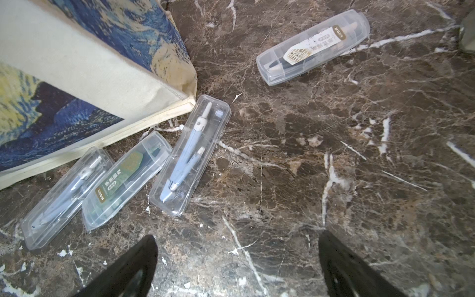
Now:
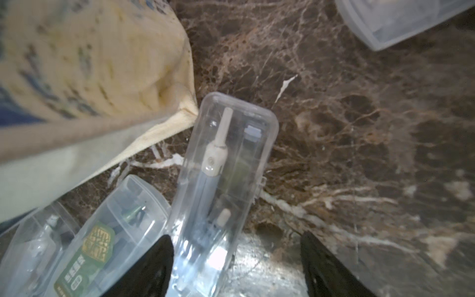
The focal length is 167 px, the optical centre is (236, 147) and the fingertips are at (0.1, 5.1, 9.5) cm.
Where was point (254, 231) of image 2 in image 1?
[215, 162]
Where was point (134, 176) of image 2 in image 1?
[158, 132]
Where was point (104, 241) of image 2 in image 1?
[135, 160]
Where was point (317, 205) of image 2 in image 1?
[245, 148]
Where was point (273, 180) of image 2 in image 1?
[227, 137]
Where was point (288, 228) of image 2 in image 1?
[231, 160]
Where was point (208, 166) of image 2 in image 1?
[197, 126]
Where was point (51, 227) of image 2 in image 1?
[98, 161]
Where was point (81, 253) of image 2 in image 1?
[119, 168]
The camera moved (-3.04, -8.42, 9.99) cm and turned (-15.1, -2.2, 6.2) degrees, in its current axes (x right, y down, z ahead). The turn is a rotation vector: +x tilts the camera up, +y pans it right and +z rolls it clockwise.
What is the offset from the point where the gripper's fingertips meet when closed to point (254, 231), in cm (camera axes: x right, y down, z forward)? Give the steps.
Same point in image 1: (215, 162)
Lens distortion: small
With the camera's turn undone = (215, 162) rotated by (15.1, 2.2, -6.2) degrees = (221, 120)
Shift in y = 120 - 231 = -111 px
Pixels from centre = 120 - 147 = -27 px
Depth = (focal length * move down - pixels from centre * move ahead) / shift = (167 * (-8.42) - (-27) * 9.99) / (-111) = (-1406.14 - (-269.73)) / (-111) = -1136.41 / (-111) = 10.2 cm
Right of the camera ≈ 1.1 cm
Down from the camera ≈ 4.8 cm
From the fingertips = (right, down, depth) - fingertips = (1.1, 4.8, 10.2) - (0.1, 5.1, 9.5) = (1.0, -0.3, 0.7) cm
Would closing now pinch that exact spot? maybe
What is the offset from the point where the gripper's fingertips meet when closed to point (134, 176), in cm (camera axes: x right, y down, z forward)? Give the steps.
Same point in image 1: (158, 132)
Lens distortion: small
With the camera's turn undone = (158, 132) rotated by (15.1, 2.2, -6.2) degrees = (158, 95)
Shift in y = 95 - 176 = -81 px
Pixels from centre = 95 - 147 = -52 px
Depth = (focal length * move down - pixels from centre * move ahead) / shift = (167 * (-8.42) - (-52) * 9.99) / (-81) = (-1406.14 - (-519.48)) / (-81) = -886.66 / (-81) = 10.9 cm
Right of the camera = (x - centre x) * depth / focal length = (134 - 236) * 10.9 / 167 = -6.7 cm
Down from the camera = (y - centre y) * depth / focal length = (176 - 147) * 10.9 / 167 = 1.9 cm
From the fingertips = (right, down, depth) - fingertips = (-6.7, 1.9, 10.9) - (0.1, 5.1, 9.5) = (-6.8, -3.2, 1.4) cm
Would closing now pinch that exact spot? no
